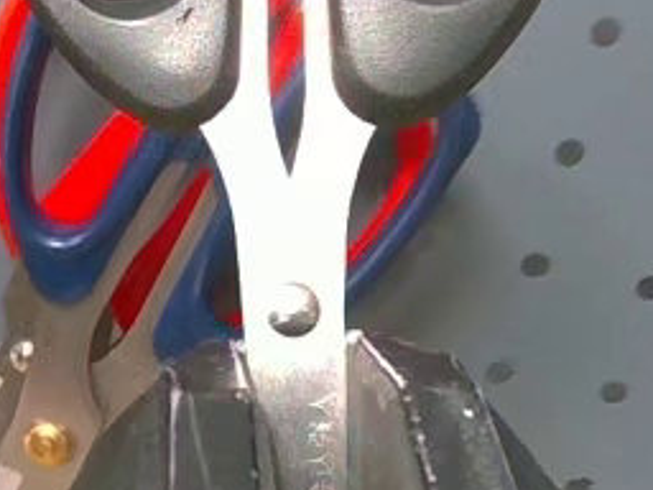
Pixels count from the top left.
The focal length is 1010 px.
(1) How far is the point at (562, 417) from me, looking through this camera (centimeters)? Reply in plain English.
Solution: Seen from the camera, the point at (562, 417) lies at a depth of 22.6 cm.
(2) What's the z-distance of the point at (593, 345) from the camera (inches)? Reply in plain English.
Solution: The point at (593, 345) lies at roughly 8.7 in from the camera.
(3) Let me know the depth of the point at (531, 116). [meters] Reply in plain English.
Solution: The point at (531, 116) appears at a camera distance of 0.206 m.
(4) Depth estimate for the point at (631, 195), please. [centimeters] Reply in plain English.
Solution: The range from the camera to the point at (631, 195) is 21.1 cm.
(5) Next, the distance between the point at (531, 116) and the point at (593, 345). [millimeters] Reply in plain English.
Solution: Going straight from the point at (531, 116) to the point at (593, 345) covers 52 mm.
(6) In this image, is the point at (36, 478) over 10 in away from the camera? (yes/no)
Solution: No.
